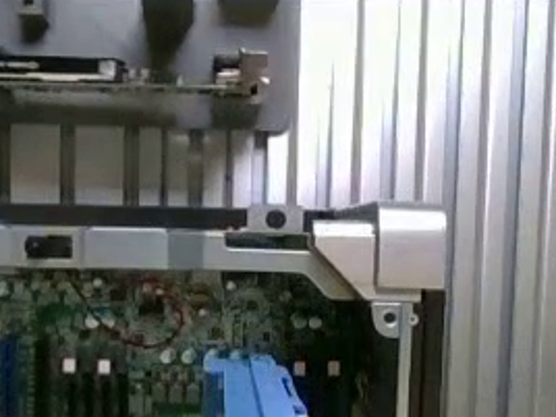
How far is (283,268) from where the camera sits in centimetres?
36.3

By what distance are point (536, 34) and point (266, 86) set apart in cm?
17.3

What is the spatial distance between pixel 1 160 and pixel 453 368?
1.027 feet

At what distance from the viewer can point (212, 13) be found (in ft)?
1.66

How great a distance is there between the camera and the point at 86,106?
0.50 m

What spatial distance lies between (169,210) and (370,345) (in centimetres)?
14.8

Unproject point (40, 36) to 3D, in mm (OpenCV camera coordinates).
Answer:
(-142, -102, 490)

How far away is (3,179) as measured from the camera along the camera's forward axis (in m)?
0.50

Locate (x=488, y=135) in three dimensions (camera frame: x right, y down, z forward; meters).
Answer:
(0.131, -0.044, 0.534)

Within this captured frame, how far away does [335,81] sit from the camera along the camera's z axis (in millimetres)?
524

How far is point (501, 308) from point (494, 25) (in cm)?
17.6

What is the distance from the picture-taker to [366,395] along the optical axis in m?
0.47

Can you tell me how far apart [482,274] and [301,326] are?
0.12m

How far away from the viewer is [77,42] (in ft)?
1.62

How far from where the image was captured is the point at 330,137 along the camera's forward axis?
52.2 cm

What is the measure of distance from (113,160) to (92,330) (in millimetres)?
106

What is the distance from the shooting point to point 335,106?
52.3 centimetres

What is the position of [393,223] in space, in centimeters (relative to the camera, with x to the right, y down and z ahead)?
(4.8, 0.7, 35.3)
